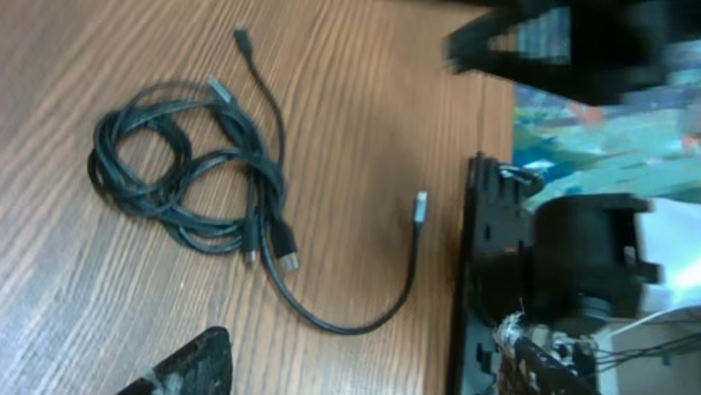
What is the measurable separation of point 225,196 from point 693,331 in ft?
4.126

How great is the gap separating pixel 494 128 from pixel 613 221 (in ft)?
0.858

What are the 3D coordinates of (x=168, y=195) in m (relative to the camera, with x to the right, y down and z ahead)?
(-0.133, -0.002, 0.346)

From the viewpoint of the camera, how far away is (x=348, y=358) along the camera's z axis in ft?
1.193

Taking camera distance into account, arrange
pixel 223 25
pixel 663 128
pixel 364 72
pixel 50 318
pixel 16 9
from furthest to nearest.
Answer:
pixel 663 128, pixel 364 72, pixel 223 25, pixel 16 9, pixel 50 318

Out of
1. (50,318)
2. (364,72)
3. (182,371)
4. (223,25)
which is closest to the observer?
(182,371)

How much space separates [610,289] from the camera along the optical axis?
0.903 ft

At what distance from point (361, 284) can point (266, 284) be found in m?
0.080

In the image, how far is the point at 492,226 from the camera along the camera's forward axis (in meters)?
0.444

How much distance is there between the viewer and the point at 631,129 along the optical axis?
3.198 feet

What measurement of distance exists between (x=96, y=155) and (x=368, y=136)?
232mm

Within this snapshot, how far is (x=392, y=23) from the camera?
532mm

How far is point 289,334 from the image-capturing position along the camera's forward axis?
0.352 m

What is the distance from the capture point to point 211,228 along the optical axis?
353 mm

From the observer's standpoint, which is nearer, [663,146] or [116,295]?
[116,295]

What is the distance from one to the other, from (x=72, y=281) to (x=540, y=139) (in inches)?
39.37

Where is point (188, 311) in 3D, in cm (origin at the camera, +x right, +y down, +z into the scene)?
(-11.3, 7.9, 33.0)

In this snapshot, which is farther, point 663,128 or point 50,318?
point 663,128

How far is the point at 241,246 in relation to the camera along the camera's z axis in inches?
14.21

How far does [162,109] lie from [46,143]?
8.1cm

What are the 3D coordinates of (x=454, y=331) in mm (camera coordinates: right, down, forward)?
(92, 119, 411)

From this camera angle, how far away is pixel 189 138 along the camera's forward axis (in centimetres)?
37.8

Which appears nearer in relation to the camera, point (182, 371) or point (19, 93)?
point (182, 371)
